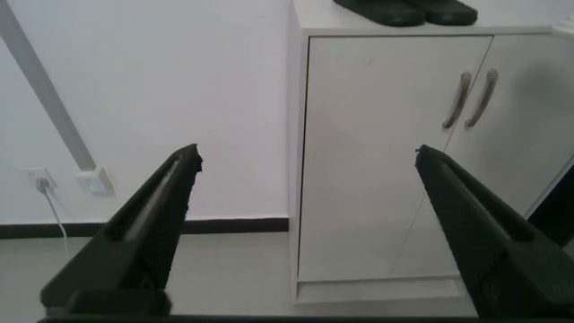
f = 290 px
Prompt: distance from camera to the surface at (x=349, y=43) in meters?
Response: 0.352

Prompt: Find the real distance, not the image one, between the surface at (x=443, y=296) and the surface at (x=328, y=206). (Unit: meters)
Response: 0.574

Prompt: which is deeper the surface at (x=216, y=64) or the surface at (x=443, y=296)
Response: surface at (x=443, y=296)

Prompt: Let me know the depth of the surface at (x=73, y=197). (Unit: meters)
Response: 0.830

